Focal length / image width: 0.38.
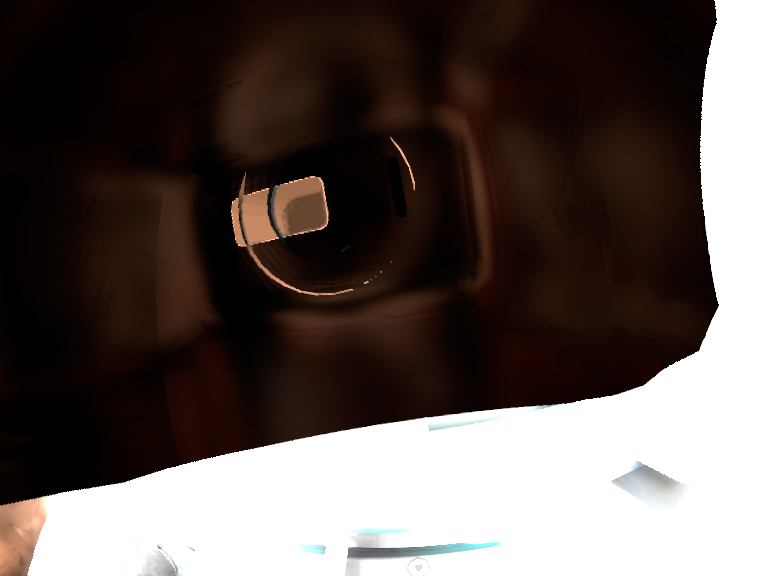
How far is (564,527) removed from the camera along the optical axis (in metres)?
0.147

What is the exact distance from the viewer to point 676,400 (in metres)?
0.087

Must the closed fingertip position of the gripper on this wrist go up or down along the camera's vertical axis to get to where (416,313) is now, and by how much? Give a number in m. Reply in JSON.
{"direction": "down", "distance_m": 0.016}

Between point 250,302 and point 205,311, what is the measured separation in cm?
1.2

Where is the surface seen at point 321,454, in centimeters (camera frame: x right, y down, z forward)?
(-0.9, 2.5, 3.8)

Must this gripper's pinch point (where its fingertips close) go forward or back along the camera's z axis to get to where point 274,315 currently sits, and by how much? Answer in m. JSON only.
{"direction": "back", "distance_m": 0.097}

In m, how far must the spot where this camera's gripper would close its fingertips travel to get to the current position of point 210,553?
0.348

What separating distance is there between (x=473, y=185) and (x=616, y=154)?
0.133 ft

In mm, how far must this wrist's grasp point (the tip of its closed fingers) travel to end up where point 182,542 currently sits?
2025

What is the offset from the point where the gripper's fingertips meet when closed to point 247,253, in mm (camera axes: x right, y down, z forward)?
(-30, 3, -95)

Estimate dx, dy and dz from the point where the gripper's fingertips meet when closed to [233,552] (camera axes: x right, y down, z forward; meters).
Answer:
(-0.147, 0.275, 0.016)

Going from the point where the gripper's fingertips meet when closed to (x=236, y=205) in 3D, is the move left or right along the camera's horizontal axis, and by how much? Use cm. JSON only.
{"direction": "left", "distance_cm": 3.3}

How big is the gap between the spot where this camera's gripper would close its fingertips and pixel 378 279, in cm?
9.7

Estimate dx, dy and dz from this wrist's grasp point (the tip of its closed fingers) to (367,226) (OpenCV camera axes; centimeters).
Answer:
(-0.1, -0.1, -9.9)

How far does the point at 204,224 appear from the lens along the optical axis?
61mm

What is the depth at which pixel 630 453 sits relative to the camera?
0.119 m

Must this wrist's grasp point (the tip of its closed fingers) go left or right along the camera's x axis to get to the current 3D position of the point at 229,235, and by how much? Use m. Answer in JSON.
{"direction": "left", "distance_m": 0.035}

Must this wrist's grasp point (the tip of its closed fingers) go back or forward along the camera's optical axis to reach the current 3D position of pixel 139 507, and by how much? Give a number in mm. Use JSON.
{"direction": "forward", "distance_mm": 815}

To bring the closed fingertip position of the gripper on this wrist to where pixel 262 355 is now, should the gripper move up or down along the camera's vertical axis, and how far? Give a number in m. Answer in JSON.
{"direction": "down", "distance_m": 0.022}
